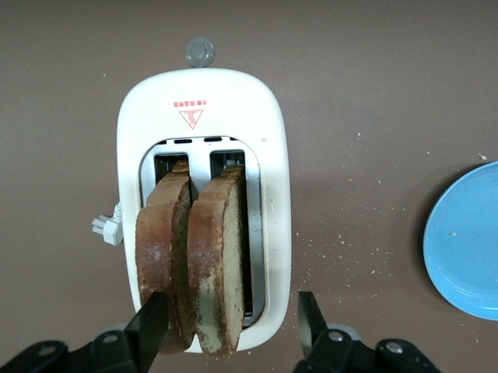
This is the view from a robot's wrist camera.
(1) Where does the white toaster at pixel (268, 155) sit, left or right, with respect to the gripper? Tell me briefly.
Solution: Easy: right.
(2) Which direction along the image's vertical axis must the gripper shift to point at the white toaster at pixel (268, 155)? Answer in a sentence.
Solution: Head up to aim at the white toaster at pixel (268, 155).
